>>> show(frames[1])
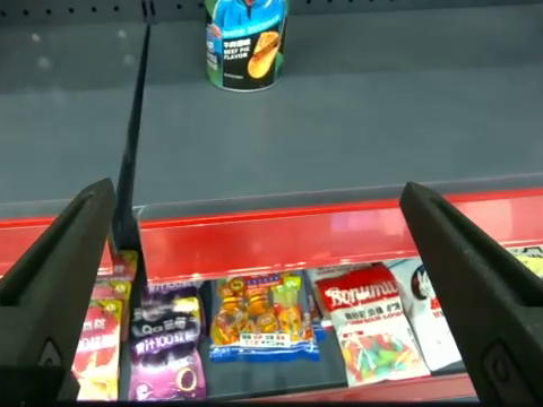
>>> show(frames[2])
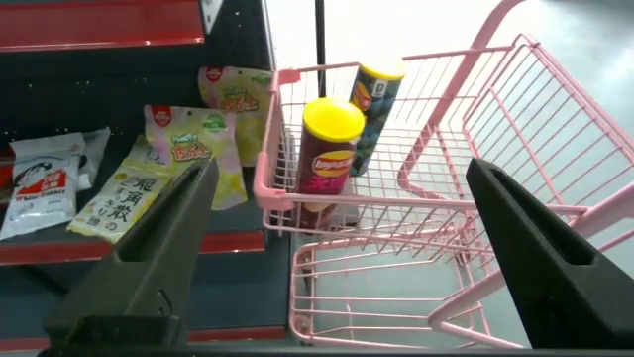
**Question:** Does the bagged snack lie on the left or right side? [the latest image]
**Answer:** left

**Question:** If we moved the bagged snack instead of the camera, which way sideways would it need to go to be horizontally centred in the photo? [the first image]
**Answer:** left

